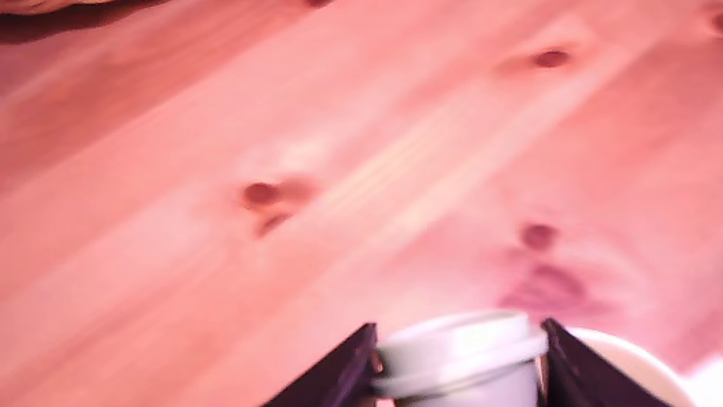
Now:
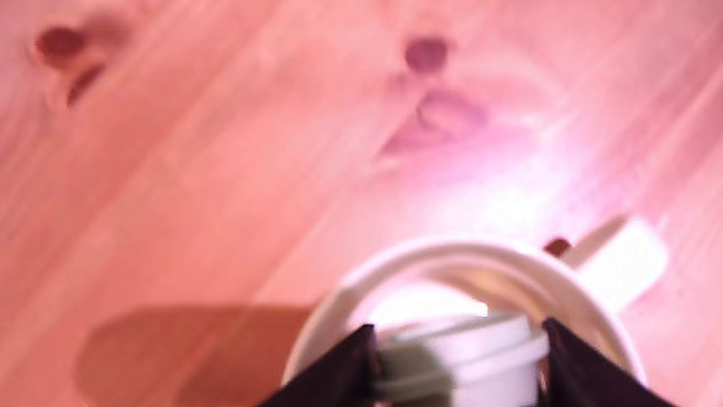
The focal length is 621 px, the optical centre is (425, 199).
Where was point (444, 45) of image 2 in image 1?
[553, 232]
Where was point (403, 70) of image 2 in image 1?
[518, 246]
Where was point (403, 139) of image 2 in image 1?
[514, 298]
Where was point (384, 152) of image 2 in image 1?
[497, 306]
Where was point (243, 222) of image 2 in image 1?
hidden
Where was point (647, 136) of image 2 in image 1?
[722, 327]
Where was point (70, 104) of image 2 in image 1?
[256, 239]
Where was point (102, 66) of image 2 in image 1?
[287, 215]
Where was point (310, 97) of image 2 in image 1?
[442, 257]
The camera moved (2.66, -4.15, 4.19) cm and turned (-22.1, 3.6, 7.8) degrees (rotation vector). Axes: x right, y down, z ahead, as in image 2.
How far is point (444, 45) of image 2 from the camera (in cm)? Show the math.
In image 1: (553, 232)
Lens distortion: small
Without the rotation = (553, 232) rotated by (22.1, -3.6, -7.8) degrees = (505, -30)
Disparity in y = -30 − 45 = -75 px
Pixels from centre = -30 − 199 = -229 px
Depth = (focal length × move down − pixels from centre × move ahead) ÷ disparity = (621 × (-4.15) − (-229) × 4.19) ÷ (-75) = (-2577.15 − (-959.51)) ÷ (-75) = -1617.64 ÷ (-75) = 21.6 cm
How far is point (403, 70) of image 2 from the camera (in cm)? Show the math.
In image 1: (518, 246)
Lens distortion: small
Without the rotation = (518, 246) rotated by (22.1, -3.6, -7.8) degrees = (471, -10)
Disparity in y = -10 − 70 = -80 px
Pixels from centre = -10 − 199 = -209 px
Depth = (focal length × move down − pixels from centre × move ahead) ÷ disparity = (621 × (-4.15) − (-209) × 4.19) ÷ (-80) = (-2577.15 − (-875.71)) ÷ (-80) = -1701.44 ÷ (-80) = 21.3 cm
